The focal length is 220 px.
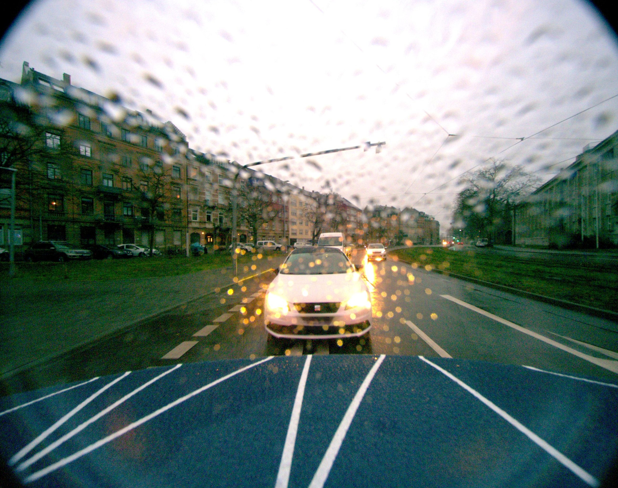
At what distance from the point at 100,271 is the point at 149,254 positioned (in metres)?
7.27

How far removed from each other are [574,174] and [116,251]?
196 ft

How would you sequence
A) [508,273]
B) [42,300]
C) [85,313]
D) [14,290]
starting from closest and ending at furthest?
[85,313], [42,300], [14,290], [508,273]

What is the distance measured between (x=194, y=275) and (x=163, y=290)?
11.0ft

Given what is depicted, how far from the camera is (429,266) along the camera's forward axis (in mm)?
12668

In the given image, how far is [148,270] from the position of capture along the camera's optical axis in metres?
12.9

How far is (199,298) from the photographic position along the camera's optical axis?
22.7ft

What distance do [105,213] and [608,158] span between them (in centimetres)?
6200

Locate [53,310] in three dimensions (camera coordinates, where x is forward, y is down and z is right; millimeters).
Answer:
(5307, 1575, -6281)

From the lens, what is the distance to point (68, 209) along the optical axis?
25.4 m

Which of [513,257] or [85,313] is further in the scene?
[513,257]

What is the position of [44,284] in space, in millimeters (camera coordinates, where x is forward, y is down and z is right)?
(8349, 1473, -10206)

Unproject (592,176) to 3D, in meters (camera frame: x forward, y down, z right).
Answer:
(28.34, -9.18, 36.88)

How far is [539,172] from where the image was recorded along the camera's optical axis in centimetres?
3835

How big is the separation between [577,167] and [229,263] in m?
48.7

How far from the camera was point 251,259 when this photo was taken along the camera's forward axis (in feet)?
68.6

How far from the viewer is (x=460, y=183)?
138ft

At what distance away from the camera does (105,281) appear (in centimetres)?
931

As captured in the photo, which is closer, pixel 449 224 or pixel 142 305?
pixel 142 305

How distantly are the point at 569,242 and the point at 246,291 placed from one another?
125 ft

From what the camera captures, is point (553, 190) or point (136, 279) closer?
point (136, 279)

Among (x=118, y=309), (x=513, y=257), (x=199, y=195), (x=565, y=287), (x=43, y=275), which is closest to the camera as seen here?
(x=118, y=309)

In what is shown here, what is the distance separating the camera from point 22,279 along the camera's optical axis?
9.42 meters
